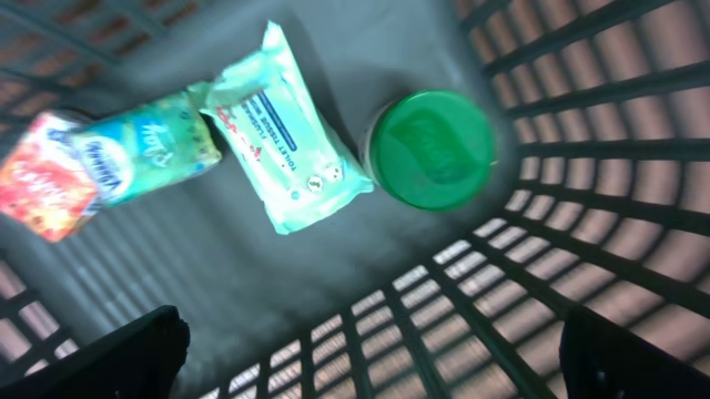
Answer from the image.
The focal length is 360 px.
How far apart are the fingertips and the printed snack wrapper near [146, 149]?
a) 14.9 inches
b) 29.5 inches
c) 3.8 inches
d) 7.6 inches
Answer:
d
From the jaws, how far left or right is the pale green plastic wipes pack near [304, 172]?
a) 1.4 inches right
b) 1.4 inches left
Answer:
b
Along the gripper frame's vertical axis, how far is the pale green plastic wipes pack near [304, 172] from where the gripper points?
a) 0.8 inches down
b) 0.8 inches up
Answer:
a
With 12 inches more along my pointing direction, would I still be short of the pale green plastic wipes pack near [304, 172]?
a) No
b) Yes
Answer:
a
